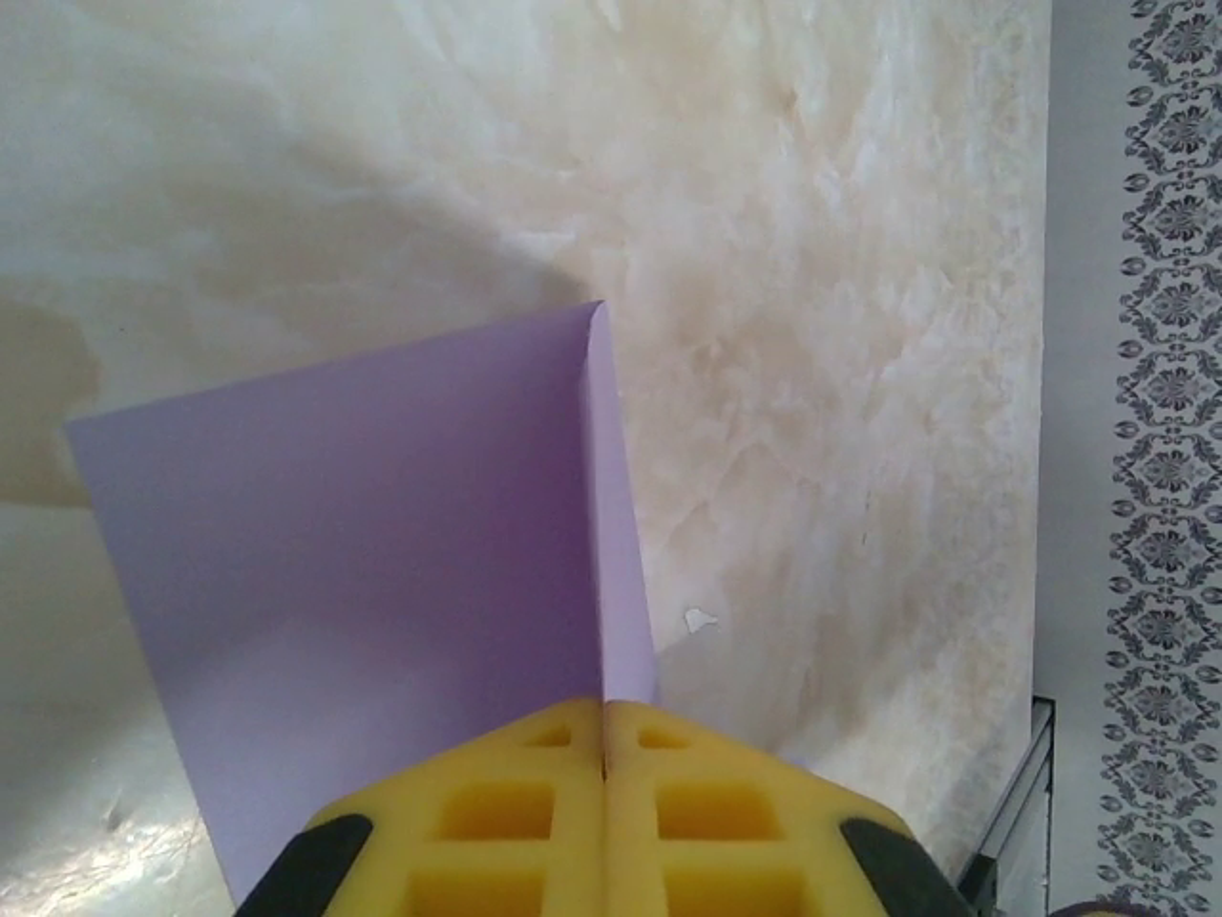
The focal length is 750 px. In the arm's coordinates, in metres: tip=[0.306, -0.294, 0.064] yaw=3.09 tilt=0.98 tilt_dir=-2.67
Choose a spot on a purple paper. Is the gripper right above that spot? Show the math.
Purple paper: at (375, 553)
Going straight down, the gripper lands at: (380, 669)
Error right in the picture ≈ -0.001 m
Error up in the picture ≈ 0.020 m
Picture right, in the arm's axes = (cos(yaw), sin(yaw)) = (cos(3.09), sin(3.09)) = (-0.999, 0.052)
Picture up, in the arm's axes = (-sin(yaw), cos(yaw)) = (-0.052, -0.999)
Move = error right · picture right + error up · picture up = -0.001 · (-0.999, 0.052) + 0.020 · (-0.052, -0.999) = (0.000, -0.020) m
Target = tip + move = (0.306, -0.294) + (0.000, -0.020) = (0.306, -0.314) m
Length of the move = √(0.000² + (-0.020)²) = 0.02000 m
Lined up (within 0.02 m)? 0.02000 ≥ 0.02, so no
